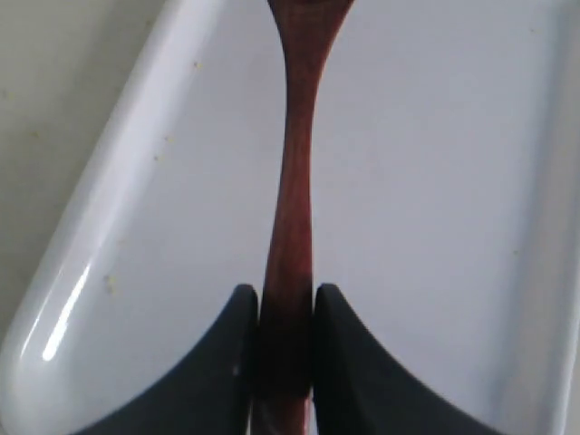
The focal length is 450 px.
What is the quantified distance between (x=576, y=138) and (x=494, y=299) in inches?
3.31

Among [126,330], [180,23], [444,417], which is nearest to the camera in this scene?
[444,417]

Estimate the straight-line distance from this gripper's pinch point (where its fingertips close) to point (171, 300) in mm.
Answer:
60

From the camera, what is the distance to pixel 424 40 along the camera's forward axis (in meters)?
0.207

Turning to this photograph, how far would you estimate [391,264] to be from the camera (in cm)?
18.1

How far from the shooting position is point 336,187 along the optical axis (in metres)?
0.184

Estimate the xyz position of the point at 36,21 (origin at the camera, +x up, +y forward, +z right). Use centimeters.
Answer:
(7.0, 17.8, -9.9)

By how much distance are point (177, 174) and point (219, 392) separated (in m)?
0.116

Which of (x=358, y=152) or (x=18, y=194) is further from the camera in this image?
(x=358, y=152)

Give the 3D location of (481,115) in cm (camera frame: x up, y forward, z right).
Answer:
(3.8, 20.4, 8.8)

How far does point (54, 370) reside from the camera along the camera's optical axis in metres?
0.148

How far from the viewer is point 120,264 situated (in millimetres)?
163

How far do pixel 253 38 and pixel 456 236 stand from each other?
12.0 cm

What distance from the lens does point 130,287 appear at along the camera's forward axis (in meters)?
0.161

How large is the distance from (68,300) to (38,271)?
1.4 cm

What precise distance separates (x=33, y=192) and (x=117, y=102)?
4.4 cm

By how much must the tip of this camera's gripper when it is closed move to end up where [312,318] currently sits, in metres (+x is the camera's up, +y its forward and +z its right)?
(0.004, -0.015, 0.006)

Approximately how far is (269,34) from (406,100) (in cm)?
6.6

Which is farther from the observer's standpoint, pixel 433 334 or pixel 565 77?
pixel 565 77

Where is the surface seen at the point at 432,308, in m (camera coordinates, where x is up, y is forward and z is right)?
(-0.044, 0.180, 0.058)

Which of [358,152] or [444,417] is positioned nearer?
[444,417]

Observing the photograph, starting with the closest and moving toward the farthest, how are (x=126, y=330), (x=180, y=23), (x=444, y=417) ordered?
(x=444, y=417), (x=126, y=330), (x=180, y=23)

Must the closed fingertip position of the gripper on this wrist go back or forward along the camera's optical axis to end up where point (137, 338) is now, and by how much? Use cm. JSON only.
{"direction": "forward", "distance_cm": 3.8}

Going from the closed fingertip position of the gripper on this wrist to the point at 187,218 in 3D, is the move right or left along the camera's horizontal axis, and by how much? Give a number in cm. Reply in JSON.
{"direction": "left", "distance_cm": 3.8}

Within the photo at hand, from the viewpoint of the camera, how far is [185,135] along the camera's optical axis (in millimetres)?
177

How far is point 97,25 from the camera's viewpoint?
0.182 meters

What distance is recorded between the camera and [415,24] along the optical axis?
207mm
